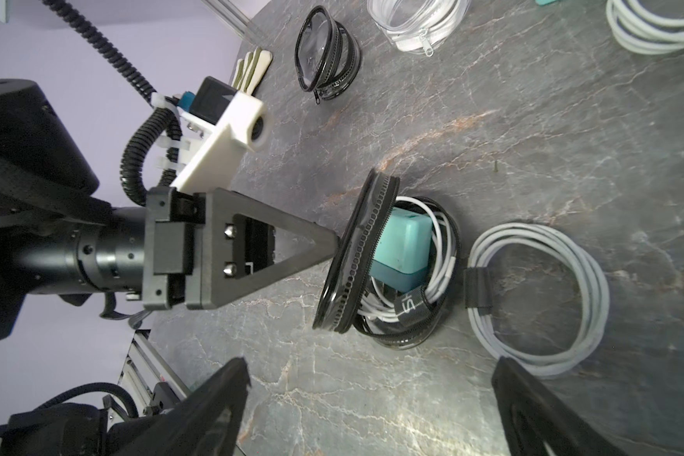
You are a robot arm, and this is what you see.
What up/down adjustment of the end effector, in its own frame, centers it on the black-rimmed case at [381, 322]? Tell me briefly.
Move the gripper 5.4 cm down.
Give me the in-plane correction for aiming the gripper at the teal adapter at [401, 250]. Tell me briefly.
Go 1.9 cm right and 0.2 cm up.
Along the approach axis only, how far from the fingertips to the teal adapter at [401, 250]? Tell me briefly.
Around 7.8 cm to go.
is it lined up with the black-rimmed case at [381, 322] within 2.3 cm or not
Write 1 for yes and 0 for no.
0
